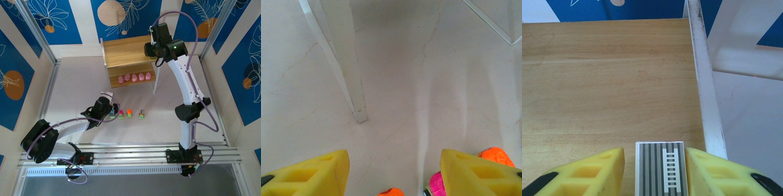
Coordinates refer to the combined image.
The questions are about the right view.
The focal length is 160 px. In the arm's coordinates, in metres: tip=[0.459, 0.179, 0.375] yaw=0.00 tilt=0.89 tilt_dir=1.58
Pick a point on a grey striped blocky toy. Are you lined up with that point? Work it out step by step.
Grey striped blocky toy: pixel (660, 167)
Spot straight below the gripper: (654, 155)
Gap right in the image ≈ 0.004 m
Gap up in the image ≈ -0.007 m
Image right, in the arm's axes = (cos(yaw), sin(yaw)) = (cos(0.00), sin(0.00)) = (1.000, 0.000)
Image up, in the arm's axes = (-sin(yaw), cos(yaw)) = (0.000, 1.000)
Move = gap right * image right + gap up * image up = 0.004 * (1.000, 0.000) + (-0.007) * (0.000, 1.000) = (0.004, -0.007) m
Target = tip + move = (0.459, 0.179) + (0.004, -0.007) = (0.463, 0.172) m
Length of the move = sqrt(0.004^2 + (-0.007)^2) = 0.008 m
Lined up (within 0.02 m)? 0.008 < 0.02, so yes
